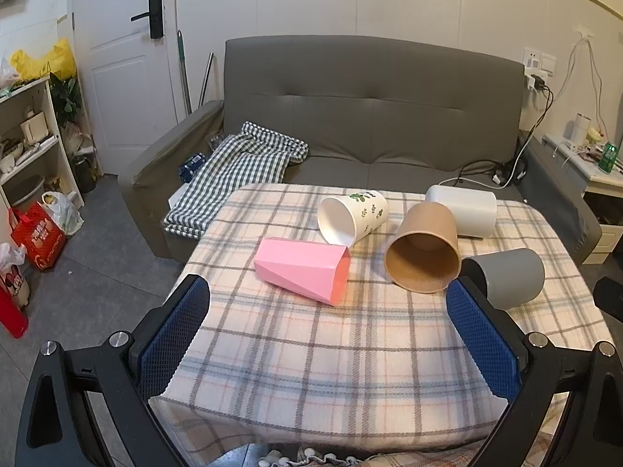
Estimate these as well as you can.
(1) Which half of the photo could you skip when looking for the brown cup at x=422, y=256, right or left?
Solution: left
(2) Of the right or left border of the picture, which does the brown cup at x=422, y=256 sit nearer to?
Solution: right
